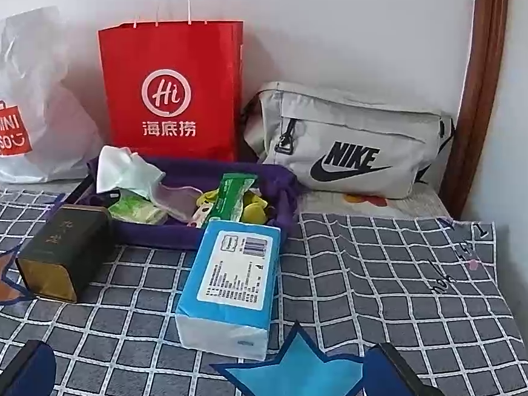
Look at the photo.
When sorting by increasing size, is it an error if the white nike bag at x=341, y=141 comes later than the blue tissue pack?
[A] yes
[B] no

B

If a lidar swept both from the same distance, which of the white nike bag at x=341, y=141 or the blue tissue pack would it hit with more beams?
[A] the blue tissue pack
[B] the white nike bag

B

